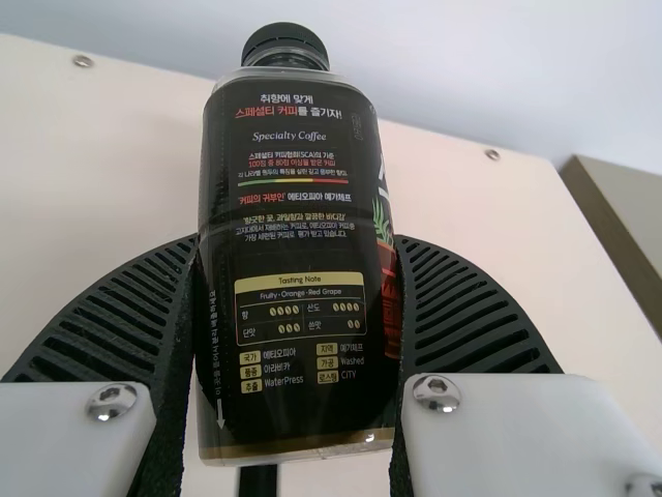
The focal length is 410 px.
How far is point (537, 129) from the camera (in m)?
0.496
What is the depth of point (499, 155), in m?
0.445
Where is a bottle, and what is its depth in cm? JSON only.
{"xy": [297, 295], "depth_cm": 9.4}
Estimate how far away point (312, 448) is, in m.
0.086
